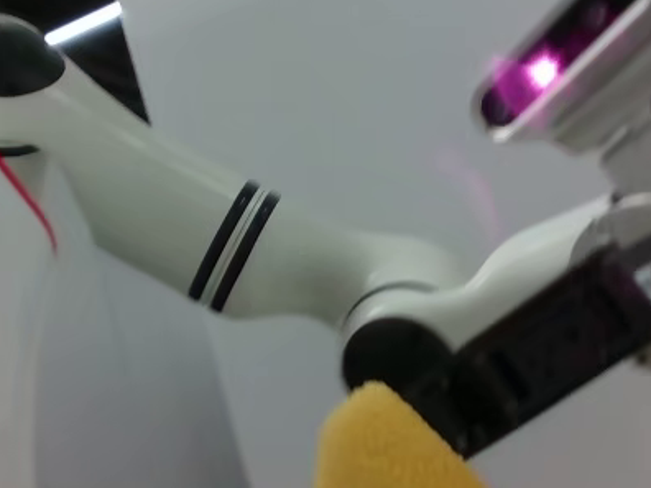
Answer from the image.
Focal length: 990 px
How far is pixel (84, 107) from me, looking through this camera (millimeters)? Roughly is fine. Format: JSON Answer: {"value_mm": 539}
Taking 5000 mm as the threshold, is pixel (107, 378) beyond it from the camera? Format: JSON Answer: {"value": false}
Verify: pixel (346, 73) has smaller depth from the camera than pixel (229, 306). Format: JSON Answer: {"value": false}
